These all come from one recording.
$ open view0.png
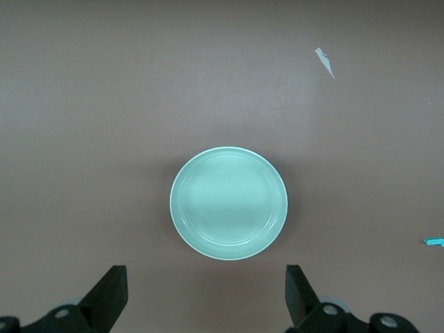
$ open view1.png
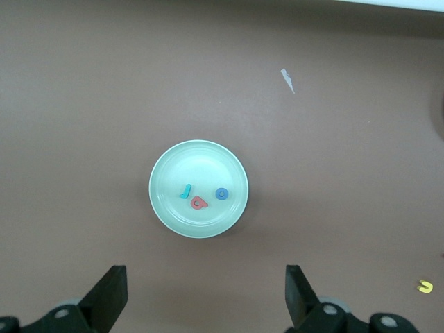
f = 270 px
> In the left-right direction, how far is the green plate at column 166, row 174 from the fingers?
10.9 cm to the left
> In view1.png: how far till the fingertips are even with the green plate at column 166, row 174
39.3 cm
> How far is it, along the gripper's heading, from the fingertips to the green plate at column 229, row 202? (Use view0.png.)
31.1 cm
